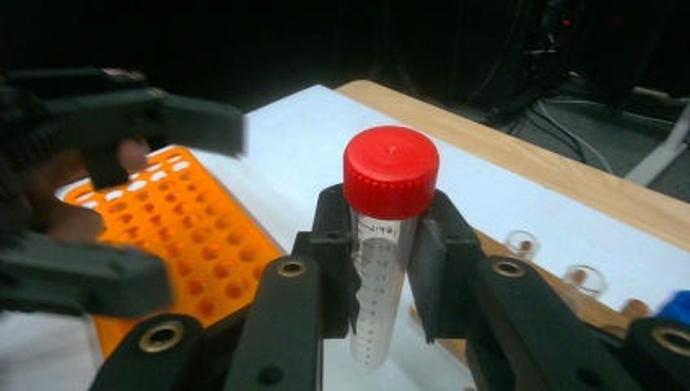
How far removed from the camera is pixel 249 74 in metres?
1.192

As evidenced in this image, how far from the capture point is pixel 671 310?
0.405ft

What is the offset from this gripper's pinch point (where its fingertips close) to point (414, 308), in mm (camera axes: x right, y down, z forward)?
(43, 78, 151)

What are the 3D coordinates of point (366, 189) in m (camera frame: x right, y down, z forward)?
(0.004, -0.001, 0.063)

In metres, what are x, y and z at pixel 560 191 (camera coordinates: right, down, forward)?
(0.239, -0.004, 0.388)

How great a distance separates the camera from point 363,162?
0.064 meters

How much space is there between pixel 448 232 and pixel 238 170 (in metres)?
0.399

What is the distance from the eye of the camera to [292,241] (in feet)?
1.110

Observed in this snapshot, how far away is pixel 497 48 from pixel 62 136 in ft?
4.939

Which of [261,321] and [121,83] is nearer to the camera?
[261,321]

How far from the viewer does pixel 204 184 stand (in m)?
0.337

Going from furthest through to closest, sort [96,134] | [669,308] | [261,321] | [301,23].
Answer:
[301,23], [96,134], [669,308], [261,321]

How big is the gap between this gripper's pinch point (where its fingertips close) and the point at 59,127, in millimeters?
131

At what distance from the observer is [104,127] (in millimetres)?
151

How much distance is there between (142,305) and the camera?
0.098 metres

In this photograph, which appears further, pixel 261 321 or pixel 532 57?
pixel 532 57

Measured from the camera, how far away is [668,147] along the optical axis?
1334mm

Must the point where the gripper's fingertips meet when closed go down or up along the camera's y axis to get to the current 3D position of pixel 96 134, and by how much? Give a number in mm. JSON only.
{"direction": "up", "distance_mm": 32}

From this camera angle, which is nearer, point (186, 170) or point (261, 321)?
point (261, 321)

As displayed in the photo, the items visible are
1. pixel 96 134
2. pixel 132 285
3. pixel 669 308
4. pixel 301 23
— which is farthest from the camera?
pixel 301 23

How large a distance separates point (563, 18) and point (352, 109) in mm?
1743

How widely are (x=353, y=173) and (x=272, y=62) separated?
130.1 centimetres

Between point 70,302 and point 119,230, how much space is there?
9.19 inches

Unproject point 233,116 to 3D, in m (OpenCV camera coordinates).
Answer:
(-0.054, -0.038, 0.171)

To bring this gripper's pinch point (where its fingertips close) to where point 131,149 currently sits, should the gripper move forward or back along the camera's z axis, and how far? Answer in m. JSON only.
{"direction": "forward", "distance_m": 0.049}

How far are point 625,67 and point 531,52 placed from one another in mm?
346

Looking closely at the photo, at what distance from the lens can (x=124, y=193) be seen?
0.337 meters
